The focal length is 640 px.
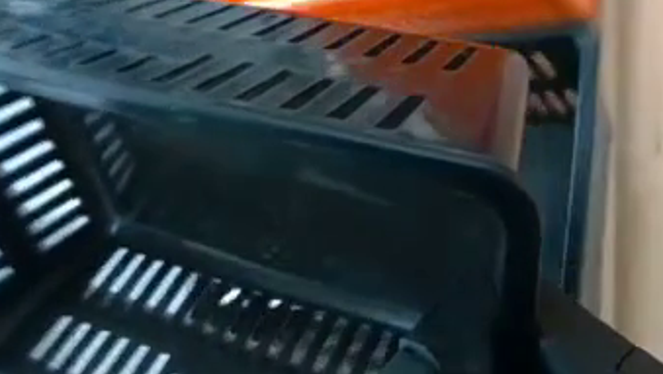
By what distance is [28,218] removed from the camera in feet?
0.576

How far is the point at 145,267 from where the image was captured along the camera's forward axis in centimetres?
18.0

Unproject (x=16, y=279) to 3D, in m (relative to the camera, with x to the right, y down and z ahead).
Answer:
(-0.078, 0.023, 0.177)

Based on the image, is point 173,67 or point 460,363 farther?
point 173,67

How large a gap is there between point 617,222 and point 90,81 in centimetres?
21.3

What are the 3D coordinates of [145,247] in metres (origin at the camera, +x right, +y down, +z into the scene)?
(-0.049, 0.016, 0.184)

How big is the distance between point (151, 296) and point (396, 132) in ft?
0.369

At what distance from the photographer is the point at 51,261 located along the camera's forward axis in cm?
18.2

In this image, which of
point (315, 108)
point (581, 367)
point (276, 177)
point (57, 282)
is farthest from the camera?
point (57, 282)

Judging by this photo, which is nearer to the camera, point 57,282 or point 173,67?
point 173,67

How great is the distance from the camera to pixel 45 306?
17.7 cm

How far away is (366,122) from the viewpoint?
0.083m

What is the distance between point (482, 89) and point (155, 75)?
0.048 m

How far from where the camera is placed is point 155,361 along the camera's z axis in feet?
0.525

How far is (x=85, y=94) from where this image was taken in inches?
3.75

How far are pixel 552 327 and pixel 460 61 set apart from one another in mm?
50

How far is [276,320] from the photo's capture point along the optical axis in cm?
16.2

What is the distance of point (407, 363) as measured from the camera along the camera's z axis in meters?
0.068

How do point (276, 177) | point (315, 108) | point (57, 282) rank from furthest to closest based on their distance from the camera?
1. point (57, 282)
2. point (276, 177)
3. point (315, 108)

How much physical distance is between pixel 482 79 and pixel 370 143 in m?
0.030

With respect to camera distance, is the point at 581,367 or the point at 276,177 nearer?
the point at 581,367

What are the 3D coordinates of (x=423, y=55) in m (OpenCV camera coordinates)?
(0.016, -0.023, 0.110)

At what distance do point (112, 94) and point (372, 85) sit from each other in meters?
0.036
